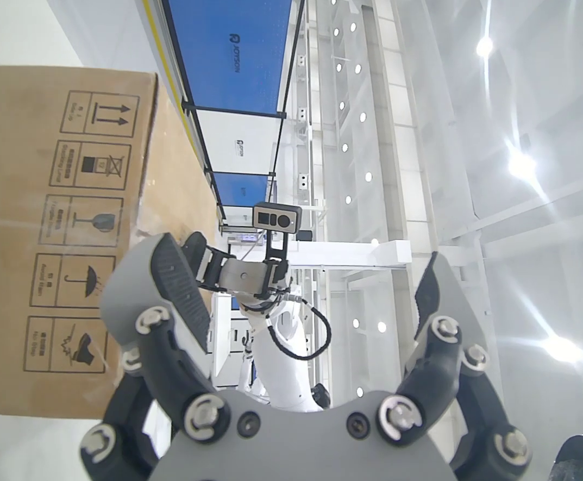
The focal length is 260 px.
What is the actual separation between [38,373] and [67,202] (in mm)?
105

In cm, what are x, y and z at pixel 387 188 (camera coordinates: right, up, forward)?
(211.5, 114.7, 561.9)

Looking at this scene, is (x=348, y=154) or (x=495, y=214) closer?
(x=495, y=214)

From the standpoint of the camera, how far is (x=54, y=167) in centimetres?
16.9

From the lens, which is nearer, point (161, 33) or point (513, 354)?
point (161, 33)

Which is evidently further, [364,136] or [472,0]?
[364,136]

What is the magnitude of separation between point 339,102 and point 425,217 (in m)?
4.105

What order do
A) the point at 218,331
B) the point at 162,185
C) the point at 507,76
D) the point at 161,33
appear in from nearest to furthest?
1. the point at 162,185
2. the point at 218,331
3. the point at 161,33
4. the point at 507,76

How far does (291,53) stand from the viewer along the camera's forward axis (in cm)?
242.8

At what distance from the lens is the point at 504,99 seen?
3662 mm

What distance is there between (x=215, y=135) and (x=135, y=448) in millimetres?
4002

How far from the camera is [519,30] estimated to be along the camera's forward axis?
3.310 metres

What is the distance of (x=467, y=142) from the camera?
14.188 feet

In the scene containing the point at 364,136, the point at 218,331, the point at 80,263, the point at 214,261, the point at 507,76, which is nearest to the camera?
the point at 80,263

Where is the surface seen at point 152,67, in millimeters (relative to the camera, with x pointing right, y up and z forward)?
(-1155, 1433, 2130)

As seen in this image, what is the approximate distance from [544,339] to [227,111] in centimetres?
492.4

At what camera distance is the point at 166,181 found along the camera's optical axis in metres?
0.223

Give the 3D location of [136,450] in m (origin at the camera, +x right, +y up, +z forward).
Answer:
(-0.041, -0.055, 0.066)

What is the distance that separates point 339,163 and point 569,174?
4754 millimetres

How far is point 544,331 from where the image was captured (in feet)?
9.801

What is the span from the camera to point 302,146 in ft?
22.207

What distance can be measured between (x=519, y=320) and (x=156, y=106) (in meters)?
4.700

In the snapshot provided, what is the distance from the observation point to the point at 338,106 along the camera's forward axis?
23.100 ft
